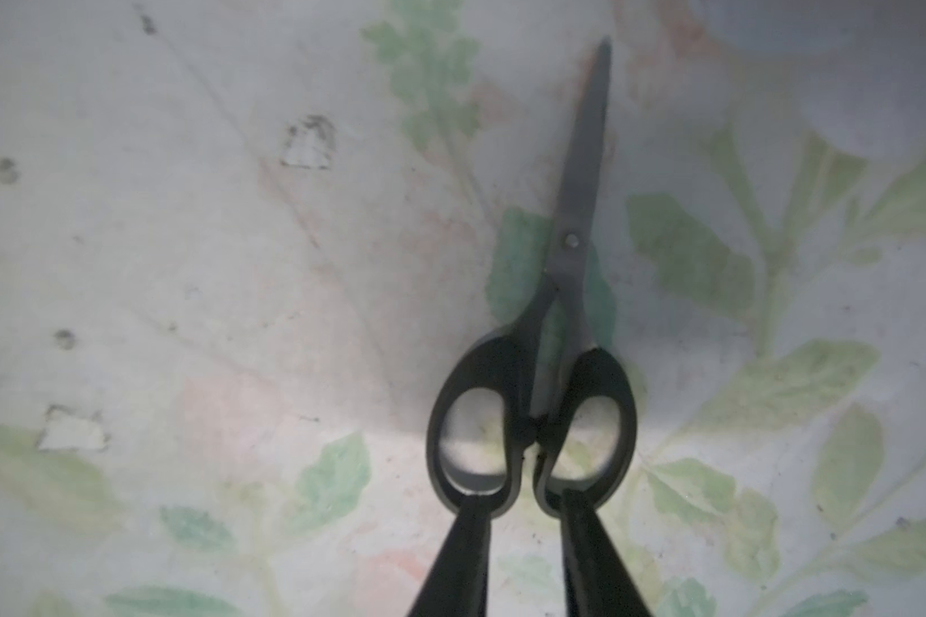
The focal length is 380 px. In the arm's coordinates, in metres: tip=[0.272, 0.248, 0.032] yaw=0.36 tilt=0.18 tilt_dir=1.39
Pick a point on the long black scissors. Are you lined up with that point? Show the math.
Long black scissors: at (497, 365)
Spot straight below the gripper: (511, 468)
Gap right in the image ≈ -0.004 m
Gap up in the image ≈ 0.029 m
Image right, in the arm's axes = (cos(yaw), sin(yaw)) = (cos(0.36), sin(0.36)) = (0.936, 0.352)
Image up, in the arm's axes = (-sin(yaw), cos(yaw)) = (-0.352, 0.936)
Move = gap right × image right + gap up × image up = -0.004 × (0.936, 0.352) + 0.029 × (-0.352, 0.936) = (-0.014, 0.026) m
Goal = tip + move = (0.272, 0.248) + (-0.014, 0.026) = (0.258, 0.274) m
Length of the move = √((-0.014)² + 0.026²) = 0.030 m
Lined up (within 0.02 m)? 0.030 ≥ 0.02, so no
